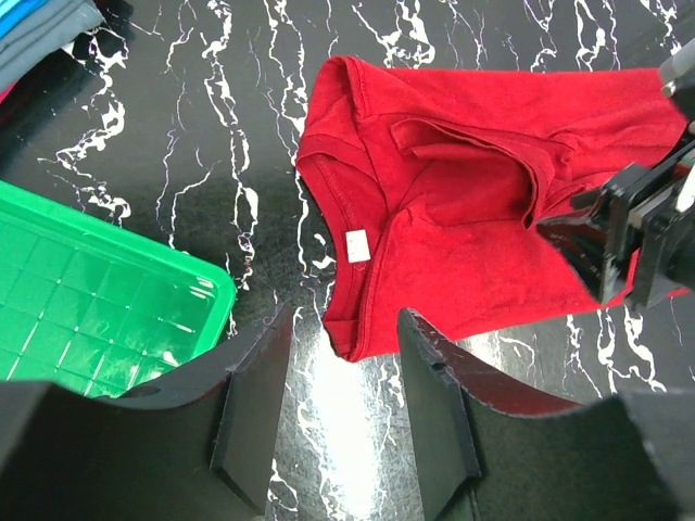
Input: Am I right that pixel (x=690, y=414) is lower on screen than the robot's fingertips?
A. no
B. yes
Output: B
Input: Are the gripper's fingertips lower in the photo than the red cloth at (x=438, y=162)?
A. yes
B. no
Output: A
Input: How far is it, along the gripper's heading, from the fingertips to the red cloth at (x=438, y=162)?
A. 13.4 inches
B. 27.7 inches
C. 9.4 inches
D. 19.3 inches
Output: C
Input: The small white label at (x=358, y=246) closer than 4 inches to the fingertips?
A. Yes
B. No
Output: B
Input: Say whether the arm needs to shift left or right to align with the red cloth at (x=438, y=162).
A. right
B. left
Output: A
